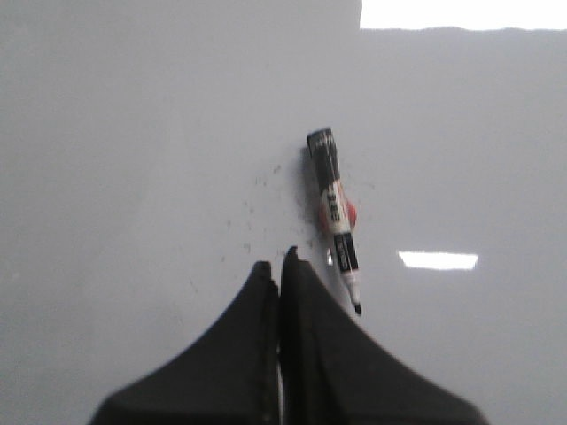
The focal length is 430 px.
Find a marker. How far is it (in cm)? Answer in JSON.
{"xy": [337, 212], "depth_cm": 32.6}
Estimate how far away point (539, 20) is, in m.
0.381
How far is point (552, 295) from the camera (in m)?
0.336
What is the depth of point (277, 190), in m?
0.357
